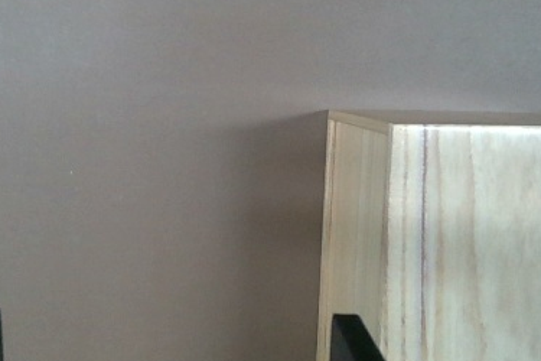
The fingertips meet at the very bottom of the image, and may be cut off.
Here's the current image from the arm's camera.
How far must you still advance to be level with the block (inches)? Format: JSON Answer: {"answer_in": 12}
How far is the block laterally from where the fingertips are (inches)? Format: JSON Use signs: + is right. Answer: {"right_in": 10}
